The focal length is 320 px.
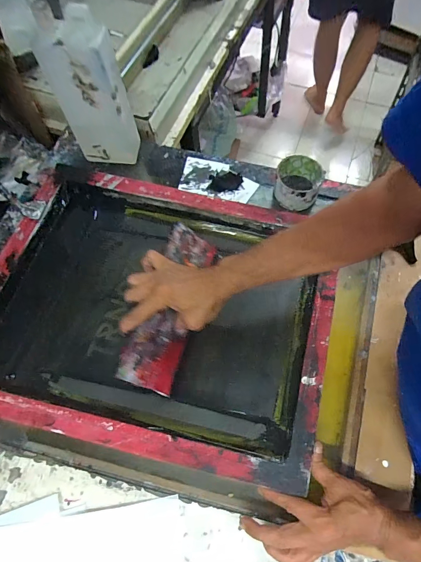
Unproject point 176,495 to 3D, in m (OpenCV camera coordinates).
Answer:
(-0.042, 0.277, 0.393)

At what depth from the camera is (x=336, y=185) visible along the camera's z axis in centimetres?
60.8

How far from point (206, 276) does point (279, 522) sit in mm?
326

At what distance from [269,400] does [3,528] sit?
0.353 m

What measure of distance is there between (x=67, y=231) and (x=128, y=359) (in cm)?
26.7

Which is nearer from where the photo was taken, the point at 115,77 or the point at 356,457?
the point at 356,457

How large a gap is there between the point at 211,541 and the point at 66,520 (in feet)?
0.584

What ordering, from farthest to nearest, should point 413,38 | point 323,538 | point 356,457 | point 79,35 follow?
point 413,38, point 79,35, point 356,457, point 323,538

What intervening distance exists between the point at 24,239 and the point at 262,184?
0.407 meters

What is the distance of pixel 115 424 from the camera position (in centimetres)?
40.0

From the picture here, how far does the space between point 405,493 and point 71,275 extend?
0.575m

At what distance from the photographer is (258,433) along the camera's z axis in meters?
0.410

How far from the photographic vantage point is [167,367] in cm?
44.2

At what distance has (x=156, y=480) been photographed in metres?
0.402

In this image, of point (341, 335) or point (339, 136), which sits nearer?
point (341, 335)

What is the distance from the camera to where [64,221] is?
0.575 meters

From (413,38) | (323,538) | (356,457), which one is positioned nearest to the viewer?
(323,538)

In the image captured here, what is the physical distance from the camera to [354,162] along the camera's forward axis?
1.705 meters

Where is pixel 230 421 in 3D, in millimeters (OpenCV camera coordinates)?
(29, 194, 421)

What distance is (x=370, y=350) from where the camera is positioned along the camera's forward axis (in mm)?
459

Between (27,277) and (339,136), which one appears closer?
(27,277)

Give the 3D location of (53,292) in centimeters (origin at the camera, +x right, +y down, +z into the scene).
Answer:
(-23.3, 2.1, 51.7)

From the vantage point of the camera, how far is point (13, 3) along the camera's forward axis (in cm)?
67.2
